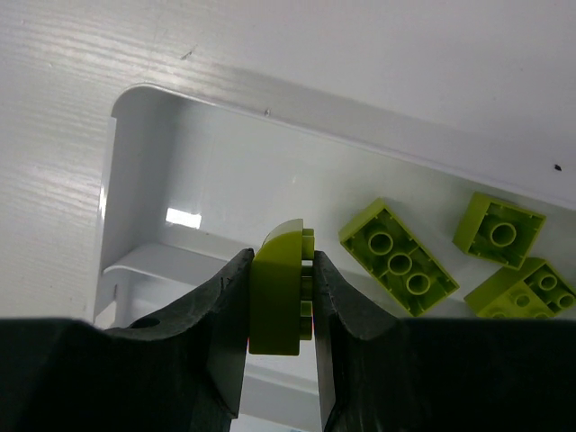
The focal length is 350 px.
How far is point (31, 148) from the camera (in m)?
0.21
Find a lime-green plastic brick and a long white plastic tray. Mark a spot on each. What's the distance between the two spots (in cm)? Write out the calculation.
Lime-green plastic brick: at (276, 301), depth ≈ 12.9 cm
Long white plastic tray: at (115, 180), depth ≈ 17.5 cm
Gap in the image plane ≈ 9.6 cm
Depth gap = 17.5 - 12.9 = 4.6 cm
Straight-line distance = √(gap in the image plane² + depth gap²) = √(9.6² + 4.6²) = 10.6 cm
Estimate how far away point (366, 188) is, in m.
0.20
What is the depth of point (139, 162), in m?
0.19
